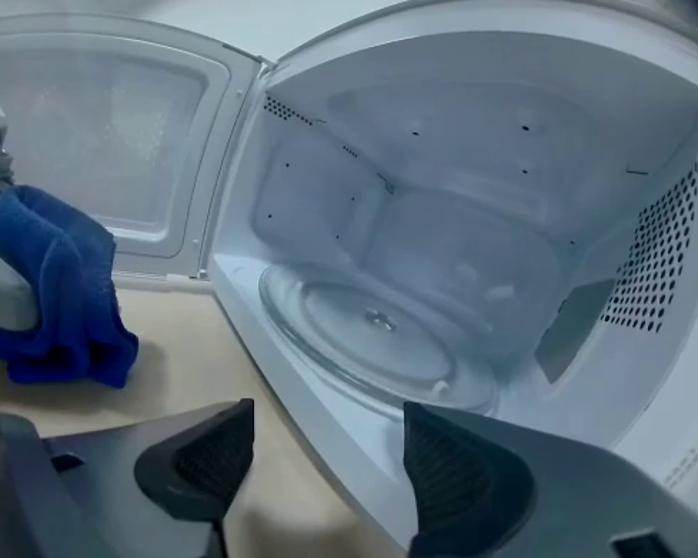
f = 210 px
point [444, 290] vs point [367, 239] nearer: Point [444, 290]
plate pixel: [366, 336]
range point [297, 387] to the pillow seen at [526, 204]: Not in view
